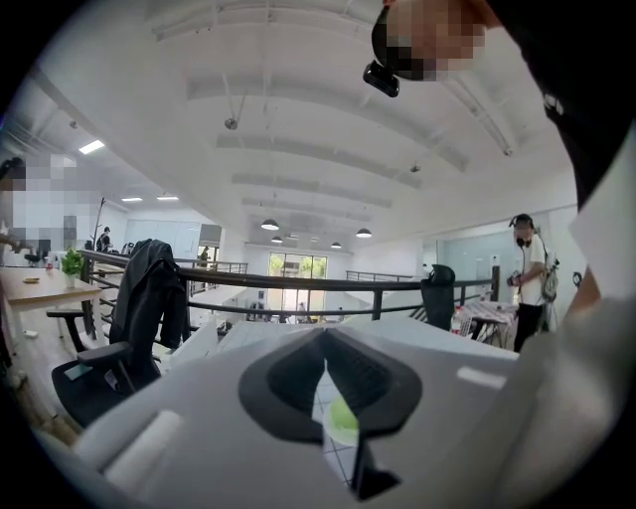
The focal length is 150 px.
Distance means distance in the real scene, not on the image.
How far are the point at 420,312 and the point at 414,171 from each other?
2.239m

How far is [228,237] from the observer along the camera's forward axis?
467.0cm

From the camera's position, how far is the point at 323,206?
5.225 metres

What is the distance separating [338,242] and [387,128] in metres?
4.913

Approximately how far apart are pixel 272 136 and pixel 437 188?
430.7cm

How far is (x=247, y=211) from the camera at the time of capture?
5361 millimetres

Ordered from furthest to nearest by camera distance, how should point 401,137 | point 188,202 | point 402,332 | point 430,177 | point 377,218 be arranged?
point 377,218
point 430,177
point 188,202
point 401,137
point 402,332

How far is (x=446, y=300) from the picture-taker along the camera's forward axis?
100.2 cm

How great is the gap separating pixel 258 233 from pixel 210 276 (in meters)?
5.608

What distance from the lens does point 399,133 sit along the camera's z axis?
1982mm

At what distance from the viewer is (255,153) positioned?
2958 mm

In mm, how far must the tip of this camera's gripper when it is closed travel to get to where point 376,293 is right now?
1109

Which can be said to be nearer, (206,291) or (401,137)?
(401,137)

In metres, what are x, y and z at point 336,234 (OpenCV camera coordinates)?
(0.688, -0.893, 6.654)

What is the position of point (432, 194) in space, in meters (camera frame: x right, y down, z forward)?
(3.123, -1.672, 3.464)

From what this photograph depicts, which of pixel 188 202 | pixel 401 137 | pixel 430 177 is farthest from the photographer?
pixel 430 177

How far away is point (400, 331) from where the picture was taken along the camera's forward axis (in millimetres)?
761

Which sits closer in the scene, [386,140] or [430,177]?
[386,140]

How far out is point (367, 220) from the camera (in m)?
5.712

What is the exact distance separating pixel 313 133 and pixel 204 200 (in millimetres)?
2923

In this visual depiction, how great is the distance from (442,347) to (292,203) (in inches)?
211.07

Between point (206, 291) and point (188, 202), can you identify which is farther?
point (206, 291)

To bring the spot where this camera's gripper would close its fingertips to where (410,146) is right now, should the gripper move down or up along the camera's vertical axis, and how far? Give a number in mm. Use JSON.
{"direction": "up", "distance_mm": 2236}

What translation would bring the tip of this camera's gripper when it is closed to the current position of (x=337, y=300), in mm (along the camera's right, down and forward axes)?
(736, 2084, 6526)

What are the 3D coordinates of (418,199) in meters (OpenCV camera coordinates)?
(2.954, -1.656, 3.919)

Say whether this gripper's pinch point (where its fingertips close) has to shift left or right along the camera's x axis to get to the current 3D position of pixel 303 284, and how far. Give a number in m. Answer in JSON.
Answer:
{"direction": "left", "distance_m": 0.119}

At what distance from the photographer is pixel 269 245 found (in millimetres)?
6072
